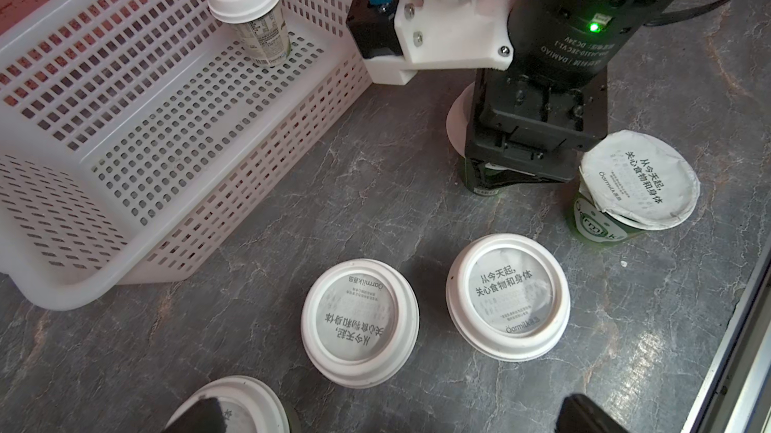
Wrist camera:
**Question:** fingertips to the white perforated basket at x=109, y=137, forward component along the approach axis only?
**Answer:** 30.5 cm from the fingertips.

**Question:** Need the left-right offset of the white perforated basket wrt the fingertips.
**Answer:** It comes to 30.0 cm to the left.

